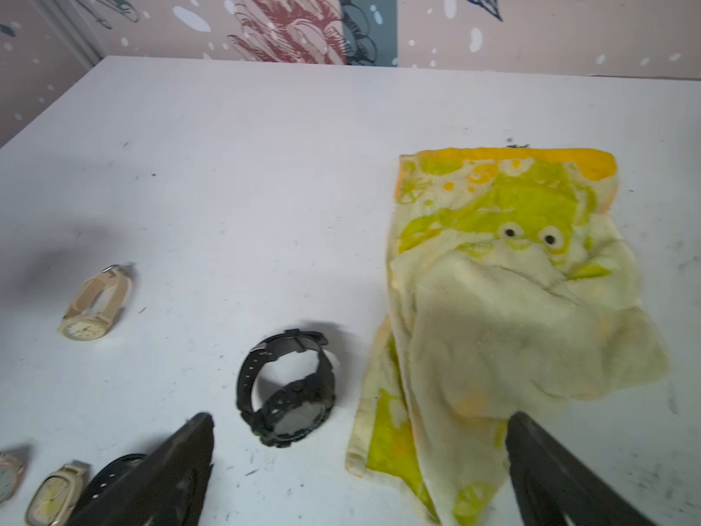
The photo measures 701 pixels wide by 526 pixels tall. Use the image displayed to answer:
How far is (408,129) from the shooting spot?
0.376 meters

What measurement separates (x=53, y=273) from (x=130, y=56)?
50.4cm

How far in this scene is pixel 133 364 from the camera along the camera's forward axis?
0.925 ft

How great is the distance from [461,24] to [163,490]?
0.532 metres

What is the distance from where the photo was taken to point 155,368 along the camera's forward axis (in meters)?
0.277

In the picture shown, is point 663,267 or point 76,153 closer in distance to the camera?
point 663,267

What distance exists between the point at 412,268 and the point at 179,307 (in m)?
0.234

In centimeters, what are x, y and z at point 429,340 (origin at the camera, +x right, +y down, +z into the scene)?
(6.3, 5.7, 23.4)

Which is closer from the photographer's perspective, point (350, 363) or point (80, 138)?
point (350, 363)

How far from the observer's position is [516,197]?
0.287m

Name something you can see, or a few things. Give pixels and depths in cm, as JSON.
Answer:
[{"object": "yellow towel", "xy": [510, 318], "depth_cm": 23.0}]

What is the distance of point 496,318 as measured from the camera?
0.768ft

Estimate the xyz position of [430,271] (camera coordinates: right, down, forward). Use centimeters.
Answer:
(7.2, 0.7, 26.1)

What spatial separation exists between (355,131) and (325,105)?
0.074m

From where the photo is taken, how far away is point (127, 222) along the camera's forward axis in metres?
0.372

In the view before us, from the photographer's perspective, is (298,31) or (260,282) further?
(298,31)

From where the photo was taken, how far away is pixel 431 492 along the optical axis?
0.602 feet

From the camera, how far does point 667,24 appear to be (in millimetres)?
337
